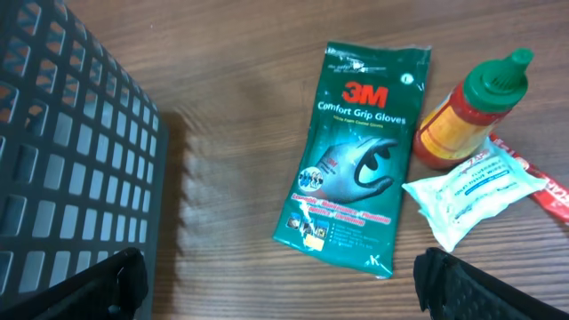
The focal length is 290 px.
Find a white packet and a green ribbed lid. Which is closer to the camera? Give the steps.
White packet: at (463, 196), depth ≈ 30.4 cm
Green ribbed lid: at (496, 80), depth ≈ 21.0 cm
Comparison: 21.0 < 30.4
Closer: green ribbed lid
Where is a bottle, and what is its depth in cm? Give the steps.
Location: (455, 129)
Edge pixels: (456, 86), (495, 125)
Span in pixels = √((495 - 456)² + (125 - 86)²) = 55 px
Real span ≈ 4.5 cm
Distance = focal length · real span / span in pixels = 290 · 4.5 / 55 = 23.7 cm
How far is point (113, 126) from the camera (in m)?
0.299
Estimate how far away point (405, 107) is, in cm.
36.7
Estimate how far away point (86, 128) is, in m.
0.262
